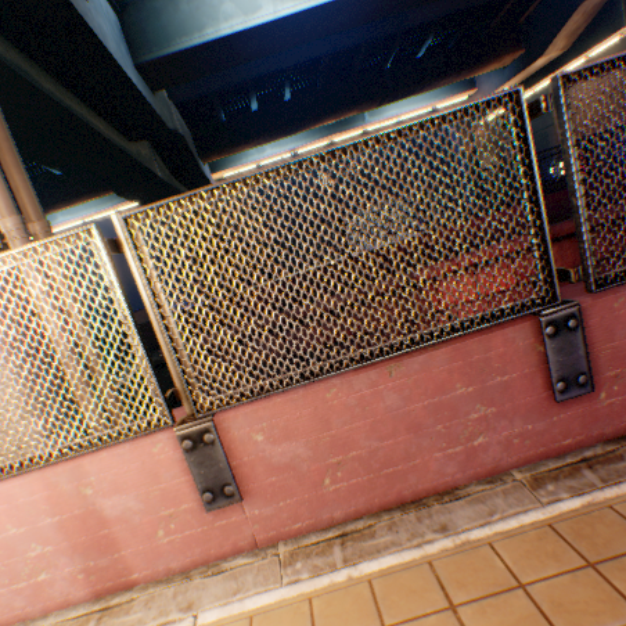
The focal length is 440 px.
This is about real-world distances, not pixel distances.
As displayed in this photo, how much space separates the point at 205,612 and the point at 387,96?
25.8 meters

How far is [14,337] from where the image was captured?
4160 millimetres

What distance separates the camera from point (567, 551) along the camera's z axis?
2.21 metres

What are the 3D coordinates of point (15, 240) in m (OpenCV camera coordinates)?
(-2.91, -0.69, 4.26)

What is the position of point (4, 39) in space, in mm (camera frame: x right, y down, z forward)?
(-5611, -4909, 8233)

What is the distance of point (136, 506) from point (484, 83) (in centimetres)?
3234

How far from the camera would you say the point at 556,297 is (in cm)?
260

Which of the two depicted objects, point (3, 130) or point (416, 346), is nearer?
point (416, 346)

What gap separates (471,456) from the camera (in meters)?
2.89

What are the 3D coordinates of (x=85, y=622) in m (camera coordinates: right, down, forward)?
(-1.44, 1.96, 2.57)

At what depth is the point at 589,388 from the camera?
2.82 metres

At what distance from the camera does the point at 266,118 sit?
23773mm

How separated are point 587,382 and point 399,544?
154 centimetres

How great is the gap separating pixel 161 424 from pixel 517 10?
27.9 metres

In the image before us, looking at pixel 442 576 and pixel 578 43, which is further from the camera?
pixel 578 43

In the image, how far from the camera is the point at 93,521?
2696 mm

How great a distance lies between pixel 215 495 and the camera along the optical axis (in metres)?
2.67

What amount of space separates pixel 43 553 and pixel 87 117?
11.9 metres

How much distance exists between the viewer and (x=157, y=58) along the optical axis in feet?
41.5

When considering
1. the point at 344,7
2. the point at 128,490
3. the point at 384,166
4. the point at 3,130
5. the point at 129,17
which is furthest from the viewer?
the point at 384,166

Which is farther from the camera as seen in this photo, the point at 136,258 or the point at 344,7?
the point at 344,7

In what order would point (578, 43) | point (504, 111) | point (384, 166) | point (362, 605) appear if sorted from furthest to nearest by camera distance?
point (384, 166) → point (578, 43) → point (504, 111) → point (362, 605)

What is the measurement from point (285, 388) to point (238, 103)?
76.3 ft
